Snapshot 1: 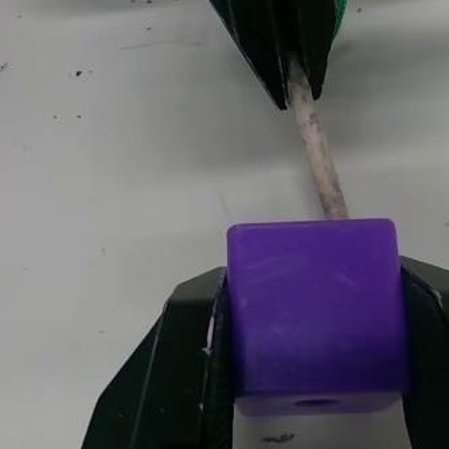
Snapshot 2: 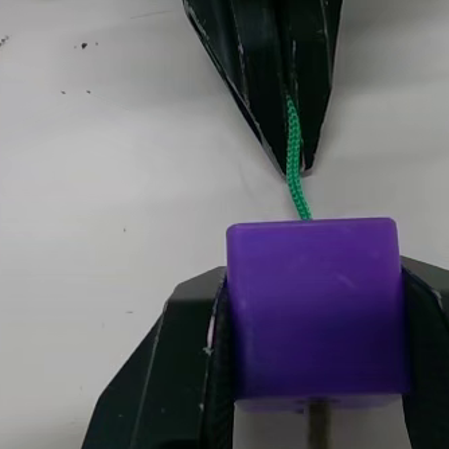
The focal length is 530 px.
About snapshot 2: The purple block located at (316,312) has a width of 2.6 centimeters.
